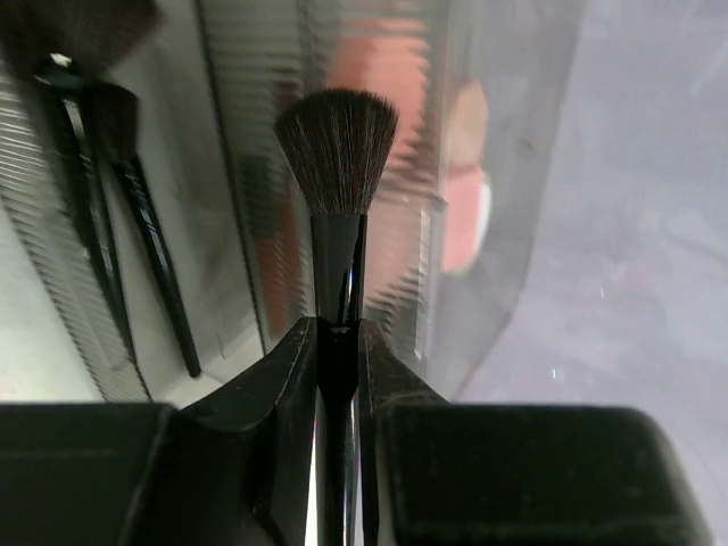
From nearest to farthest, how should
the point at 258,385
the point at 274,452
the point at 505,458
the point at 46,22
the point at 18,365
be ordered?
the point at 505,458
the point at 274,452
the point at 258,385
the point at 46,22
the point at 18,365

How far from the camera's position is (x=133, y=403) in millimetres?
35

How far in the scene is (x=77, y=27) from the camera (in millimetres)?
177

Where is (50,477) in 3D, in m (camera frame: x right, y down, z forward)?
(-0.021, 0.014, 0.031)

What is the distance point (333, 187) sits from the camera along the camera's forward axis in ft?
0.43

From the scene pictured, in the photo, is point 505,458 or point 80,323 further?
point 80,323

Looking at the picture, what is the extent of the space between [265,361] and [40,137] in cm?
15.4

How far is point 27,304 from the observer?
0.19 metres

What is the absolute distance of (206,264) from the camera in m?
0.28

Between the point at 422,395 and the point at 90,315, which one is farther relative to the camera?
the point at 90,315

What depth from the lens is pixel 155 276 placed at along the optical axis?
0.811 ft

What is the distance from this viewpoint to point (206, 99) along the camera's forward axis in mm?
246

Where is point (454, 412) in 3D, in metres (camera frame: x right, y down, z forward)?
(0.008, 0.010, 0.034)

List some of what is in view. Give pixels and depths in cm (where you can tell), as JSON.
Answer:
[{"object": "makeup brush", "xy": [338, 147], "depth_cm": 12.9}, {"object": "clear box", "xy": [499, 171]}]

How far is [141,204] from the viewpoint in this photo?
224 millimetres

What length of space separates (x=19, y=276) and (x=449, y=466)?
218mm

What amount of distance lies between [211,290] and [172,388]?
6.6 centimetres

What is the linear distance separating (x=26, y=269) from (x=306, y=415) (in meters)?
0.16
